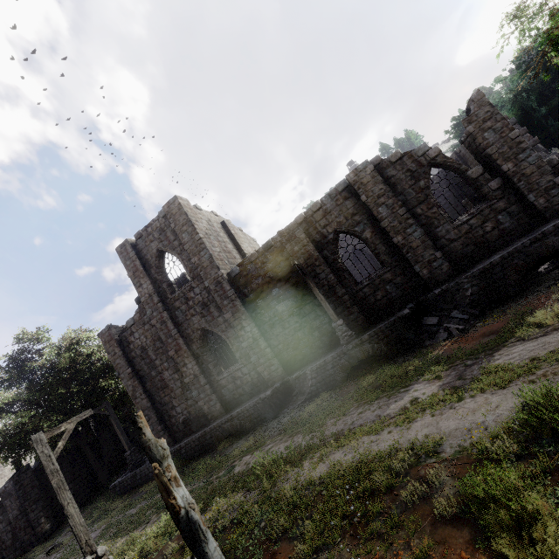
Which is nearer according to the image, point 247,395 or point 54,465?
point 54,465

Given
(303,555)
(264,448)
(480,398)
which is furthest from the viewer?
(264,448)

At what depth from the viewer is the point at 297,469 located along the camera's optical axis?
8.06 metres

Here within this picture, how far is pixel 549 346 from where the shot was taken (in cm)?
663

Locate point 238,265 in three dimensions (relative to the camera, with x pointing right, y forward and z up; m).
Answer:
(-2.41, 16.59, 0.86)

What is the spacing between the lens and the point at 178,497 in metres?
6.14

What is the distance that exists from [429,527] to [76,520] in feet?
29.5

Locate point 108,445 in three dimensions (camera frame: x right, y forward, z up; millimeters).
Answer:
(-16600, 27172, -16091)

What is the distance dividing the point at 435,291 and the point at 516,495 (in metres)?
9.76

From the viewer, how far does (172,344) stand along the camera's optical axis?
17.7 m

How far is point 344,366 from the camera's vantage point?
1293 centimetres

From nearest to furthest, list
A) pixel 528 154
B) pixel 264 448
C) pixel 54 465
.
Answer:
pixel 54 465
pixel 264 448
pixel 528 154

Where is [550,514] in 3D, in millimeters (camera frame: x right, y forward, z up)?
(3307, 3408, -2870)

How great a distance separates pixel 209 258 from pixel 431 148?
13012 millimetres

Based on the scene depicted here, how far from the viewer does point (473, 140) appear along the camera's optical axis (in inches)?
503

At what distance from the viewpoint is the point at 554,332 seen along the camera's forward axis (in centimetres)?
702

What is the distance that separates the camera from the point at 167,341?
703 inches

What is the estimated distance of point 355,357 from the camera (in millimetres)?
12820

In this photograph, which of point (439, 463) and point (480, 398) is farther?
point (480, 398)

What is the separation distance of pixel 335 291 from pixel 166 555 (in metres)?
11.6

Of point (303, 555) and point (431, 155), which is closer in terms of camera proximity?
point (303, 555)

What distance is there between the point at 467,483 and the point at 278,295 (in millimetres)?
11992

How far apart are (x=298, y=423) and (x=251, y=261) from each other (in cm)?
882
